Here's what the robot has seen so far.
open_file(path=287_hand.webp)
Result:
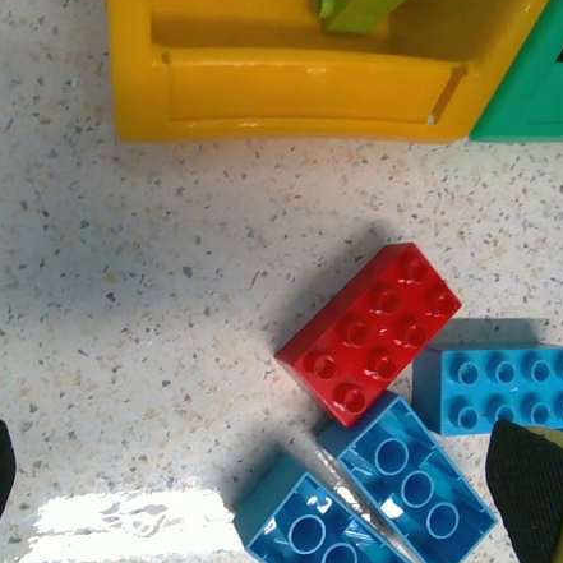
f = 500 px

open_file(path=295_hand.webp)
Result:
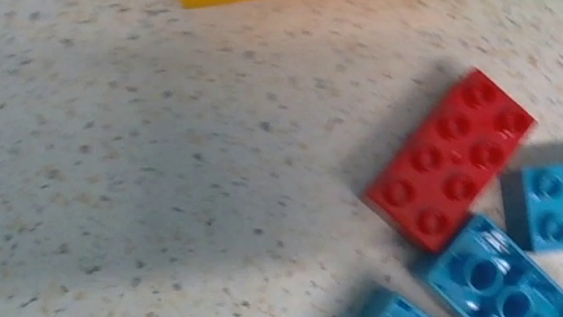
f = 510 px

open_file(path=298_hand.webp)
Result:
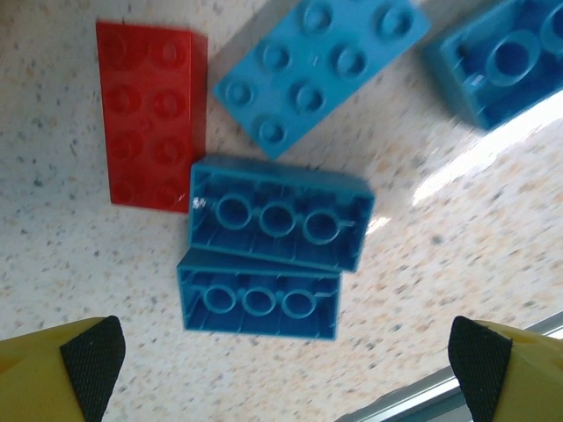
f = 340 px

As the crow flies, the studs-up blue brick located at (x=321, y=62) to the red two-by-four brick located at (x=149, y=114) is 2.4 in.
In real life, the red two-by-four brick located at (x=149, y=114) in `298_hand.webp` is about 2.4 in long.
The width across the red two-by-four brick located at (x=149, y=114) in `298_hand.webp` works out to 1.4 in.
